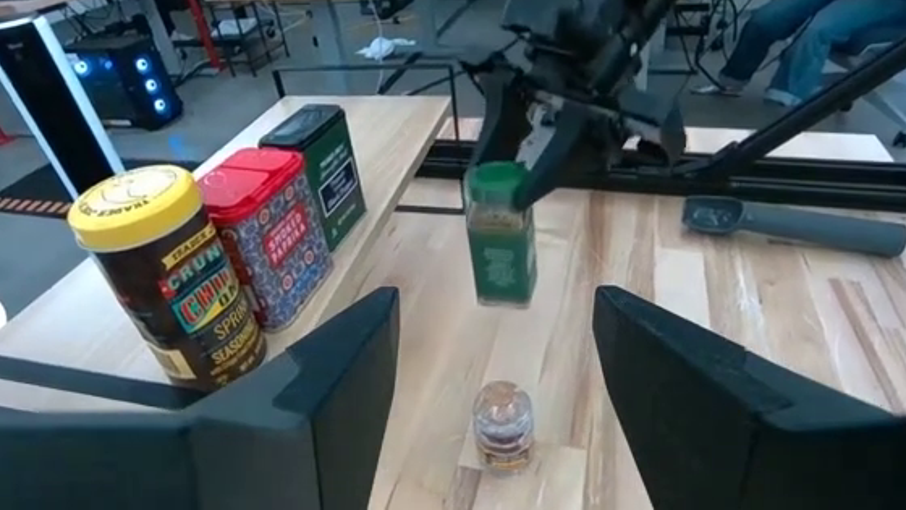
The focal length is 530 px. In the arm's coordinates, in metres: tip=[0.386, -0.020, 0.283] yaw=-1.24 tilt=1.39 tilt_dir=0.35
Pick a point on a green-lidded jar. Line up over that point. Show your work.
Green-lidded jar: at (502, 232)
Going straight down, the gripper lands: below the picture
Gap right in the picture ≈ 0.010 m
Gap up in the picture ≈ 0.224 m
Picture right, in the arm's axes = (cos(yaw), sin(yaw)) = (cos(-1.24), sin(-1.24)) = (0.325, -0.946)
Picture up, in the arm's axes = (-sin(yaw), cos(yaw)) = (0.946, 0.325)
Move = gap right * picture right + gap up * picture up = 0.010 * (0.325, -0.946) + 0.224 * (0.946, 0.325) = (0.215, 0.063) m
Target = tip + move = (0.386, -0.020) + (0.215, 0.063) = (0.601, 0.043) m
Distance to move = sqrt(0.215^2 + 0.063^2) = 0.224 m
Lined up to begin with (within 0.02 m)? 0.224 >= 0.02, so no
